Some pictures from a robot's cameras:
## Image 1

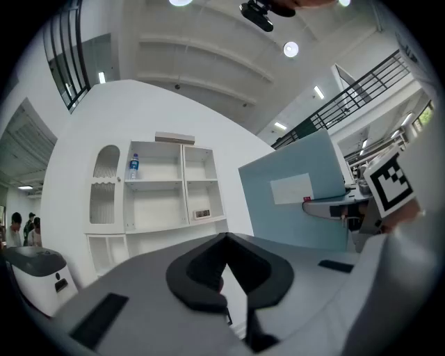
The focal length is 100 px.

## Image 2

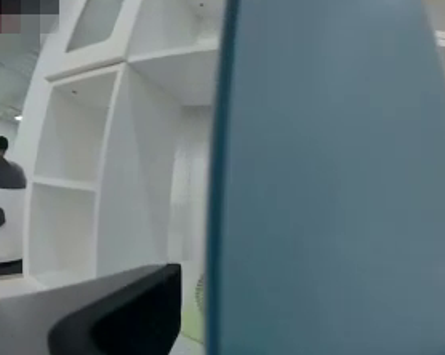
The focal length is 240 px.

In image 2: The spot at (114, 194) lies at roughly 0.46 meters from the camera.
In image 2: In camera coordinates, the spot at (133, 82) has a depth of 0.48 meters.
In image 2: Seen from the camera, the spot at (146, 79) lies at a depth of 0.51 meters.
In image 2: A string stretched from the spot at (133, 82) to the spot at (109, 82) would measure 0.08 meters.
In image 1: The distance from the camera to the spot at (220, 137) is 1.36 meters.
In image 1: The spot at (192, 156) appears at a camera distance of 0.96 meters.
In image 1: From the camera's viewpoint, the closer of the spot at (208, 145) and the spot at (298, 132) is the spot at (208, 145).
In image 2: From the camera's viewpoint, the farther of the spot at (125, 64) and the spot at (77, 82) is the spot at (77, 82).
